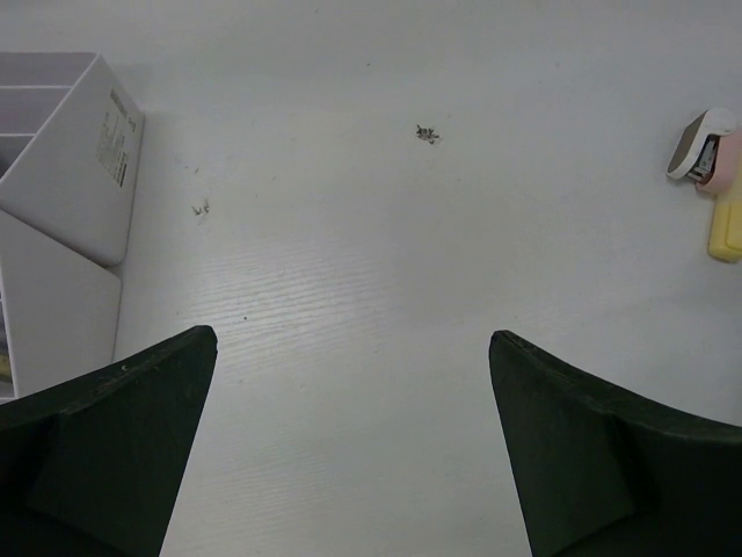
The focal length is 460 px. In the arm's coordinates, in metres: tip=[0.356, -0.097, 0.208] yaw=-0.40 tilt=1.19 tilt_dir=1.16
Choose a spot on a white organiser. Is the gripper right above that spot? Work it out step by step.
White organiser: pixel (70, 174)
Where the gripper would land: (354, 388)
Error right in the image: about -0.182 m
Error up in the image: about 0.124 m
Image right, in the arm's axes = (cos(yaw), sin(yaw)) = (cos(-0.40), sin(-0.40)) = (0.921, -0.389)
Image up, in the arm's axes = (-sin(yaw), cos(yaw)) = (0.389, 0.921)
Move = error right * image right + error up * image up = -0.182 * (0.921, -0.389) + 0.124 * (0.389, 0.921) = (-0.119, 0.185) m
Target = tip + move = (0.356, -0.097) + (-0.119, 0.185) = (0.237, 0.088) m
Length of the move = sqrt((-0.119)^2 + 0.185^2) = 0.220 m
Lined up (within 0.02 m)? 0.220 >= 0.02, so no
